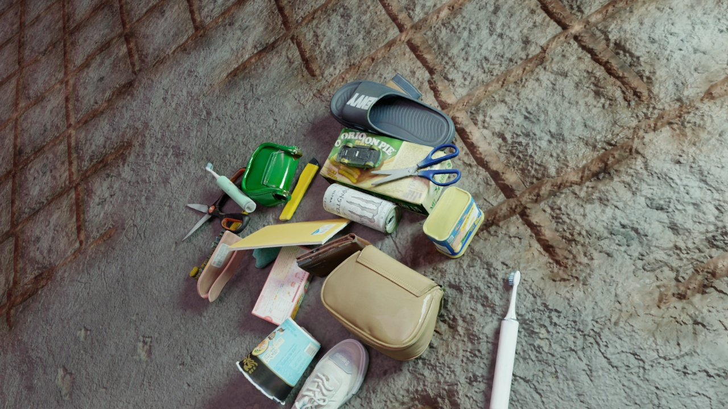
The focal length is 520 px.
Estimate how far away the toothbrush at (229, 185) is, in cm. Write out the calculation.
Edge pixels: (205, 166), (254, 211)
Actual size parallel to the image plane ~ 14.7 cm
Apparent size = sqrt((254 - 205)**2 + (211 - 166)**2) = 67 px
Distance from the camera = focal length * actual size / apparent size = 520 * 14.7 / 67 = 114.1 cm
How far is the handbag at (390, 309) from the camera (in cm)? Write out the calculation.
Edge pixels: (327, 276), (432, 336)
Actual size parallel to the image plane ~ 20.5 cm
Apparent size = sqrt((432 - 327)**2 + (336 - 276)**2) = 121 px
Distance from the camera = focal length * actual size / apparent size = 520 * 20.5 / 121 = 88.1 cm
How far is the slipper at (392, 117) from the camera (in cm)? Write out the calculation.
Edge pixels: (331, 98), (454, 127)
Actual size parallel to the image plane ~ 24.8 cm
Apparent size = sqrt((454 - 331)**2 + (127 - 98)**2) = 126 px
Distance from the camera = focal length * actual size / apparent size = 520 * 24.8 / 126 = 102.3 cm
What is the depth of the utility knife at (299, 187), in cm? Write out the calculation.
Edge pixels: (316, 159), (281, 221)
Actual size parallel to the image plane ~ 15.0 cm
Apparent size = sqrt((316 - 281)**2 + (221 - 159)**2) = 71 px
Distance from the camera = focal length * actual size / apparent size = 520 * 15.0 / 71 = 109.9 cm
